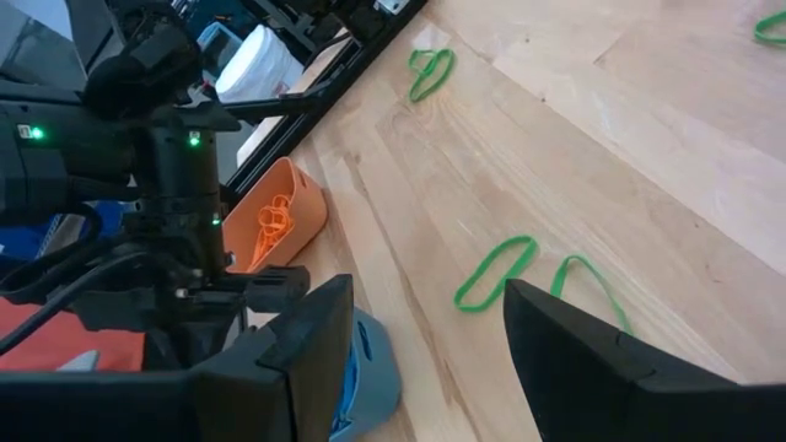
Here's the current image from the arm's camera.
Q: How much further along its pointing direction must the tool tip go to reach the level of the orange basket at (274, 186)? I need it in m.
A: 0.400 m.
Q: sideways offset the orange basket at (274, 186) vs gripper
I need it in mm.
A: That's 165 mm left.
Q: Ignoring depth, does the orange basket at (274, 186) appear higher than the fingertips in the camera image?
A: Yes.
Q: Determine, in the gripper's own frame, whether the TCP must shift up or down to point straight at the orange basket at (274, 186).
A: Move the gripper down.
